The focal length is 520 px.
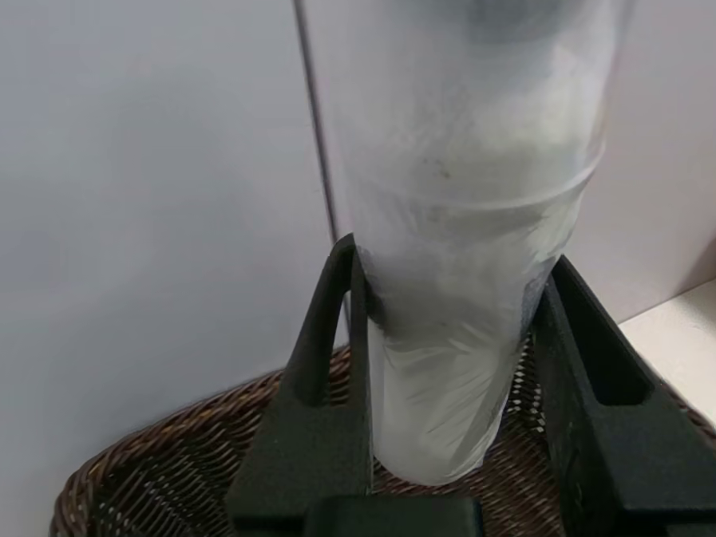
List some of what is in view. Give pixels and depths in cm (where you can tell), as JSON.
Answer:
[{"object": "bottle", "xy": [455, 215]}, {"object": "brown basket", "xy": [160, 471], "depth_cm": 27.7}]

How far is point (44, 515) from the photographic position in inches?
11.45

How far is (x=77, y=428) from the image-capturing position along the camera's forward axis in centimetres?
26.7

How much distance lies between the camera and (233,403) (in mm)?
281

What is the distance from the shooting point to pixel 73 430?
266 millimetres

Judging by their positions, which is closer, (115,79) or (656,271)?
(115,79)

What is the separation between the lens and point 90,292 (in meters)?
0.229

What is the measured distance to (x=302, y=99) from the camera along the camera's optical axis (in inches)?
8.59

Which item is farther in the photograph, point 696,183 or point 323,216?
point 696,183

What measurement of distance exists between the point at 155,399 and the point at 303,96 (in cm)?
17.2

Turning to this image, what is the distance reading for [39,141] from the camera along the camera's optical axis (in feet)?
0.625

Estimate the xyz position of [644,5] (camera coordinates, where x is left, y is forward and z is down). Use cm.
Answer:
(-15.2, 25.7, -14.0)

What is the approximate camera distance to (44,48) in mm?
176

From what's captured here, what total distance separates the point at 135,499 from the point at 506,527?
0.684ft

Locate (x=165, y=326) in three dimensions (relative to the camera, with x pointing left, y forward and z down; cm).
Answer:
(9.1, 25.5, 2.8)

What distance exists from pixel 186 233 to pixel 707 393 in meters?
0.384

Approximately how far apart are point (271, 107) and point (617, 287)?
324mm

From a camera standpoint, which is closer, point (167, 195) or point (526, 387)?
point (167, 195)
